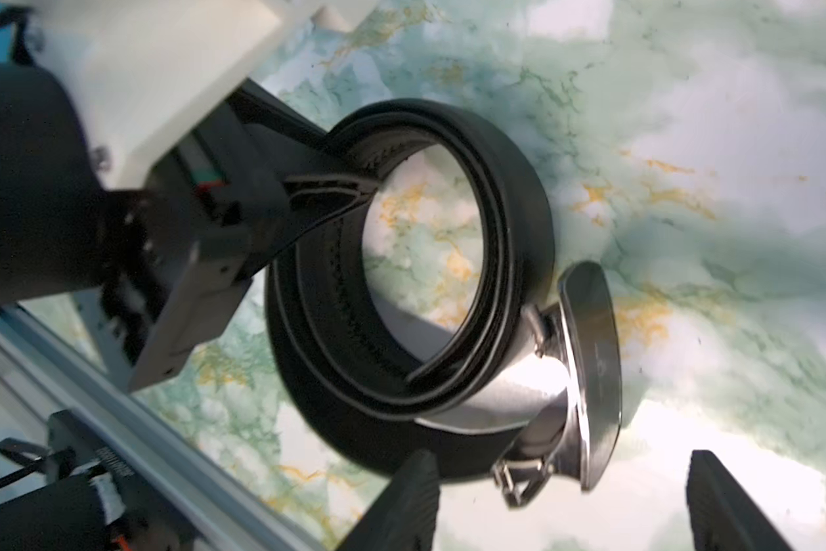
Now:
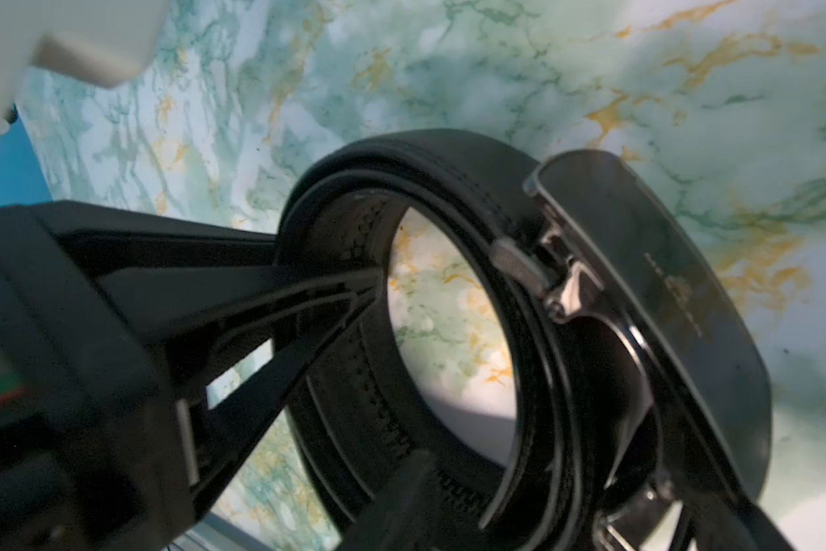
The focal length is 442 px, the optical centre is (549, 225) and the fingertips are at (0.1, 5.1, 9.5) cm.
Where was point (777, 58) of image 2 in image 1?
[695, 212]
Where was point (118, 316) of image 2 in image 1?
[263, 158]
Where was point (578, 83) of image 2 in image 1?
[586, 164]
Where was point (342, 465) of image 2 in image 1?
[300, 308]
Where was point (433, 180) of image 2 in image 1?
[484, 163]
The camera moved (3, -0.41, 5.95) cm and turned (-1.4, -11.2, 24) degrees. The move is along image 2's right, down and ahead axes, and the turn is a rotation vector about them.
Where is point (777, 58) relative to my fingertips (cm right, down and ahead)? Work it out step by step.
Same point in image 1: (695, 212)
Lens distortion: small, but non-square pixels can throw off triangulation
Depth by eye ≈ 9.2 cm
Right of the camera ≈ 4.7 cm
Down from the camera ≈ -3.2 cm
Offset = (right, down, depth) − fingertips = (4.7, -3.2, 9.2) − (0.1, 5.1, 9.5) = (4.6, -8.3, -0.3) cm
Would closing now pinch that exact spot? no
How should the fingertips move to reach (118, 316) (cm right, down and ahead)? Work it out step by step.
Same point in image 1: (263, 158)
Lens distortion: small
With the camera's turn undone = (263, 158) rotated by (1.4, 11.2, -24) degrees = (367, 248)
Disparity in x = 367 − 118 = 249 px
Pixels from centre = 367 − 549 = -182 px
Depth = (focal length × move right − pixels from centre × move ahead) / disparity = (442 × 3 − (-182) × 5.95) / 249 = (1326 − (-1082.9)) / 249 = 2408.9 / 249 = 9.7 cm
Right of the camera = (x − centre x) × depth / focal length = (118 − 549) × 9.7 / 442 = -9.5 cm
Down from the camera = (y − centre y) × depth / focal length = (316 − 225) × 9.7 / 442 = 2.0 cm
Offset = (right, down, depth) − fingertips = (-9.5, 2.0, 9.7) − (0.1, 5.1, 9.5) = (-9.6, -3.1, 0.2) cm
Would closing now pinch that exact spot? no
